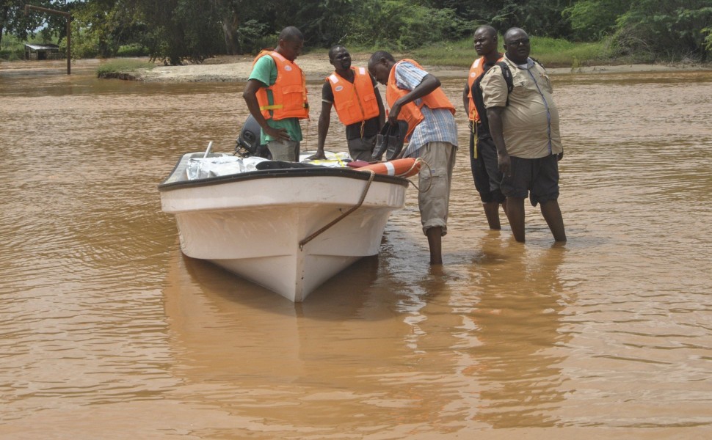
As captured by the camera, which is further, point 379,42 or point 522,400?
point 379,42

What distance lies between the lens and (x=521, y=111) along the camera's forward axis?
6.19m

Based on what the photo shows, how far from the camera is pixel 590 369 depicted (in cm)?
422

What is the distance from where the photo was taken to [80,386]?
4250 mm

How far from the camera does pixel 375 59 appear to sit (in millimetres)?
6207

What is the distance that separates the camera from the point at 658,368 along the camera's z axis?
4195mm

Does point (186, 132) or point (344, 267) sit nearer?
point (344, 267)

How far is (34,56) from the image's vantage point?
61.9 meters

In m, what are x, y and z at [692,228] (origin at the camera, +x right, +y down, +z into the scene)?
(2.66, 0.07, 7.07)

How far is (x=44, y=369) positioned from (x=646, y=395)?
9.54 ft

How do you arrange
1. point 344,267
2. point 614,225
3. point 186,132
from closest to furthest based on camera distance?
1. point 344,267
2. point 614,225
3. point 186,132

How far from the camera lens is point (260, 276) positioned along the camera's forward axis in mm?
5711

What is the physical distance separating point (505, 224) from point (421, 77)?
85.2 inches

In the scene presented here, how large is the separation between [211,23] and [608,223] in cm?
3349

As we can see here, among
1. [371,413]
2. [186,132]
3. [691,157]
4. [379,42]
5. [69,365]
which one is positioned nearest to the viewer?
[371,413]

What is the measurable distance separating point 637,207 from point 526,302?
3.00 meters

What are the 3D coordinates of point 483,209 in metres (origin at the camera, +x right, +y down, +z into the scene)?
(1.19, -0.10, 8.34)

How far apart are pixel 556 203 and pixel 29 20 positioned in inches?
2217

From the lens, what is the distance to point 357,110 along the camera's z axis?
6.67m

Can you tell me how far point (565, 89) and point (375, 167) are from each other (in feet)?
58.7

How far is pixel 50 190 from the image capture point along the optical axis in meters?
9.86

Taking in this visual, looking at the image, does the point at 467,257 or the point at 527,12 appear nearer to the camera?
the point at 467,257

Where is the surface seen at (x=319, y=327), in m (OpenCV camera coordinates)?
(-0.21, 0.62, 5.11)
